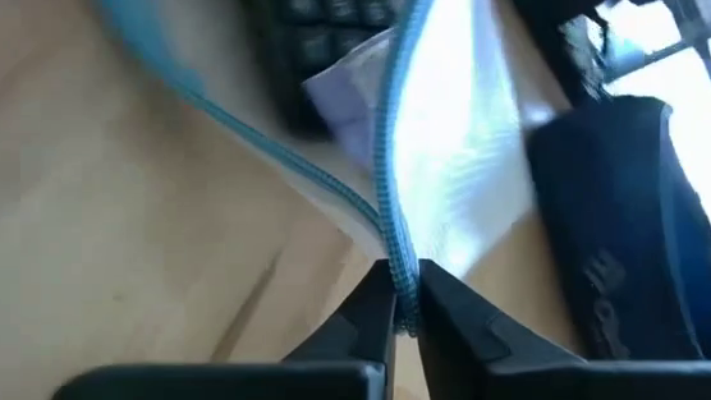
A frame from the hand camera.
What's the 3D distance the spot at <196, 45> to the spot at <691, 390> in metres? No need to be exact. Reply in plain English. Estimated: 0.14 meters.
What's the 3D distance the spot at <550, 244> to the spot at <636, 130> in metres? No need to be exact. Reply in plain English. Estimated: 0.09 meters.
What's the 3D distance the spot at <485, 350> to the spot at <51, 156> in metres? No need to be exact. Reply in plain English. Estimated: 0.10 meters.
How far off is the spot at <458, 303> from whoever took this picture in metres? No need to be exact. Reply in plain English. About 0.08 meters.
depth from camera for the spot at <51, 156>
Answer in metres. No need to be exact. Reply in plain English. It's about 0.10 meters away.
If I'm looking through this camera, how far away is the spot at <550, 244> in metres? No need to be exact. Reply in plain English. About 0.29 meters from the camera.
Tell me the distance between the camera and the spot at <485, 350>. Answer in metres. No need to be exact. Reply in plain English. Depth: 0.06 meters.
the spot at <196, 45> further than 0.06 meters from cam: Yes.
